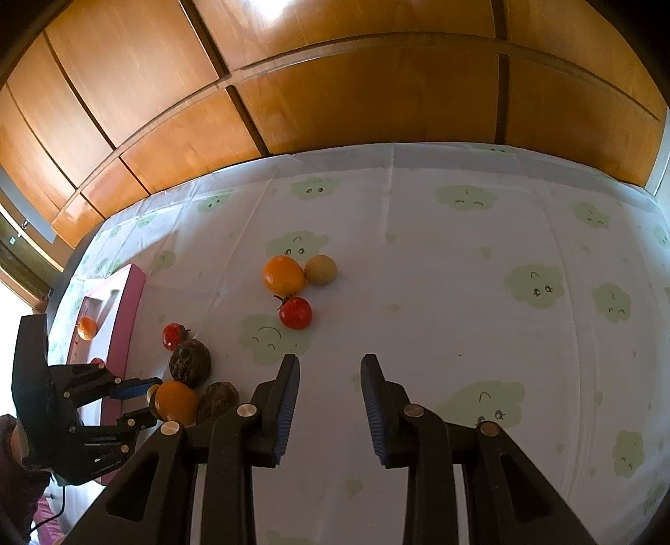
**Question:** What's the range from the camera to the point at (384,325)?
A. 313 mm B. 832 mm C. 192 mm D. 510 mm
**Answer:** C

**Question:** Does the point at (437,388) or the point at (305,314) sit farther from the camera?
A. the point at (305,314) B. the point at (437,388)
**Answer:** A

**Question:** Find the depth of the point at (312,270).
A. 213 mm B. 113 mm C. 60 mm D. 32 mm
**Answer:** A

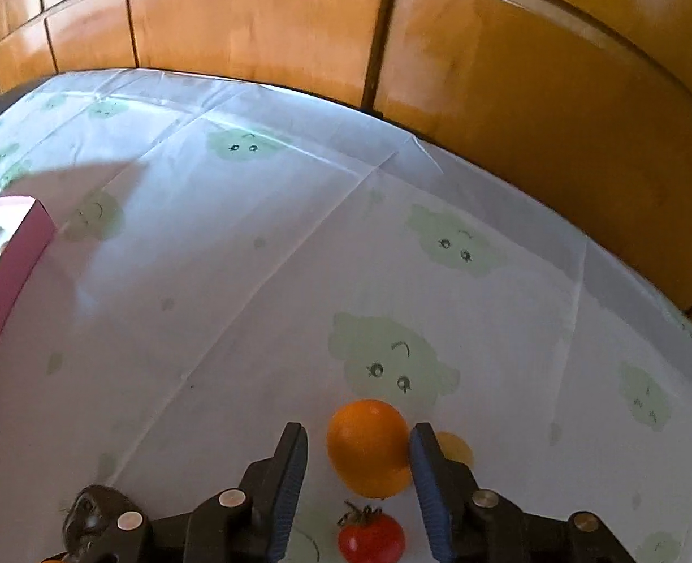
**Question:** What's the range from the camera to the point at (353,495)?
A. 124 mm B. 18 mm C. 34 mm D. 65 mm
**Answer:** A

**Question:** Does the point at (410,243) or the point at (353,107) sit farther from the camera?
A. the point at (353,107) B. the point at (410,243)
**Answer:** A

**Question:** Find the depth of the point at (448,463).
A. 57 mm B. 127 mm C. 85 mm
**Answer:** C

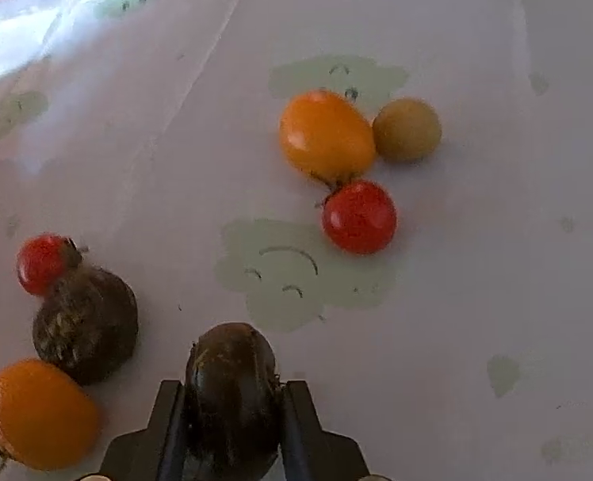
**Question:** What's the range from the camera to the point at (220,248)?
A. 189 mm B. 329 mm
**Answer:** A

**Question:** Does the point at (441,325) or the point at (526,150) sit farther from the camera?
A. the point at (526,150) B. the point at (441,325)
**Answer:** A

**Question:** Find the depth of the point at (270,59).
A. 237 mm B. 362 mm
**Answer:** A

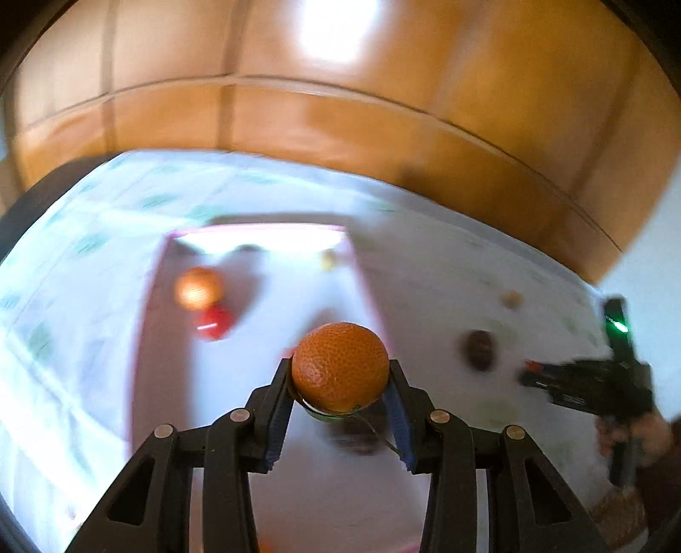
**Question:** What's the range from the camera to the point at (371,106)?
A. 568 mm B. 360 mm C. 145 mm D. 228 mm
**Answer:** B

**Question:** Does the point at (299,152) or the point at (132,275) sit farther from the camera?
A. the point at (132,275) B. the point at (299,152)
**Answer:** B

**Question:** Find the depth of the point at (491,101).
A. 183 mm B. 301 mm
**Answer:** B

